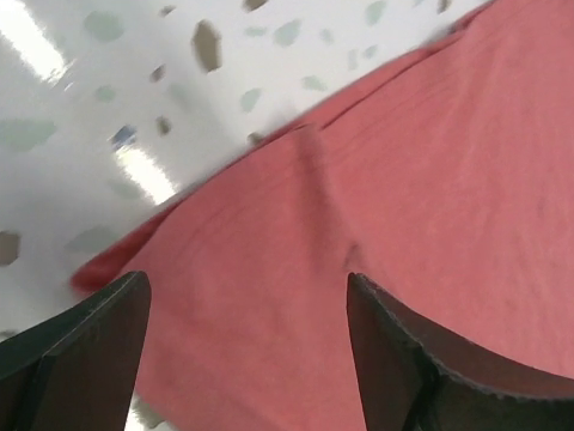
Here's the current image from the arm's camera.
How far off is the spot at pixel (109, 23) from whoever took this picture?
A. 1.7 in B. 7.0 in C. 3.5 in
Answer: B. 7.0 in
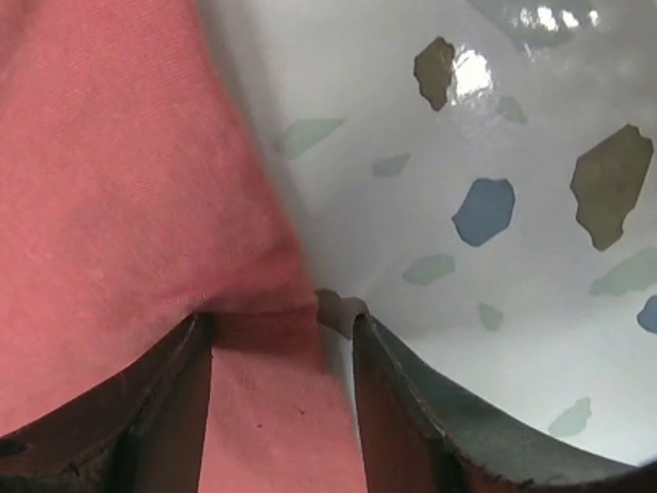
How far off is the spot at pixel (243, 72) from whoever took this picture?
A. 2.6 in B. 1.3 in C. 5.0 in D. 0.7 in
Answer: C. 5.0 in
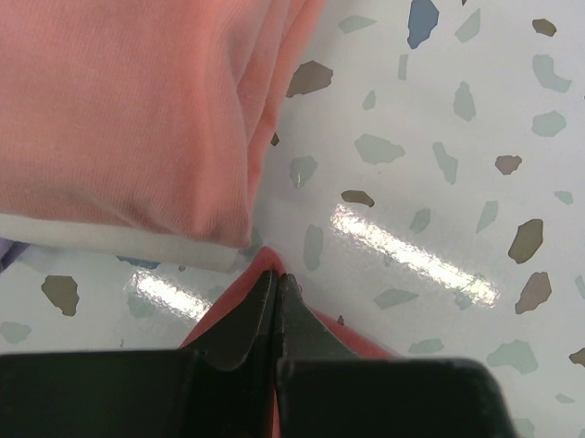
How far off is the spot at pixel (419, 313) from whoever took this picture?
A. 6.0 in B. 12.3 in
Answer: A. 6.0 in
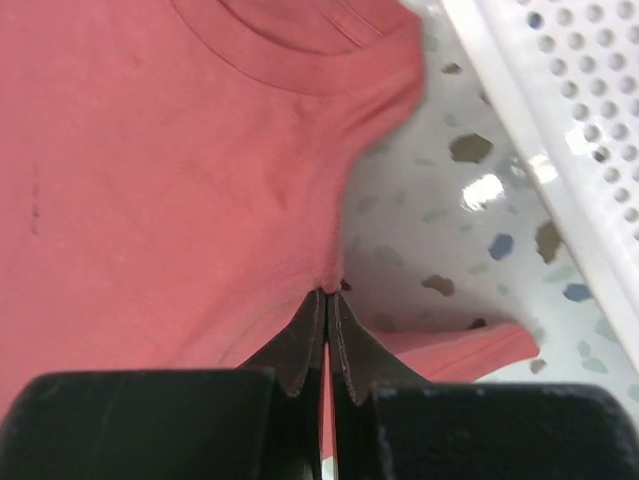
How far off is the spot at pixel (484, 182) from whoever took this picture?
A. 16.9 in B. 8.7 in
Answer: B. 8.7 in
